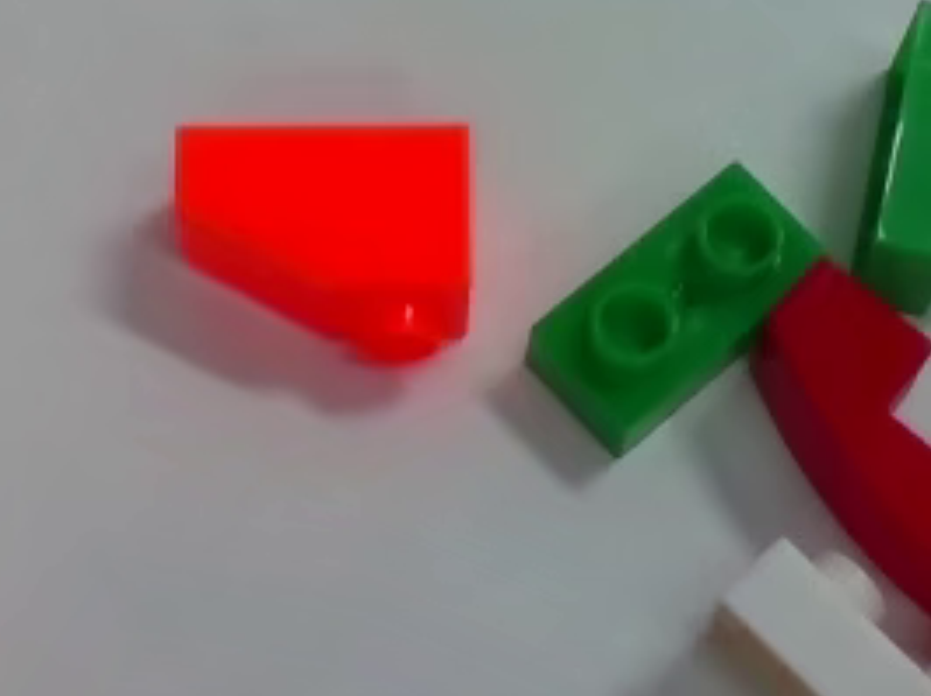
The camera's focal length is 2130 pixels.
From the image, the width of the green block at (638, 341) is estimated at 1.7 cm.
The width of the bright red block at (337, 222) is 2.2 cm.
The object referred to as the bright red block at (337, 222) is roughly 3.2 cm long.
In real life, the green block at (638, 341) is about 3.1 cm long.
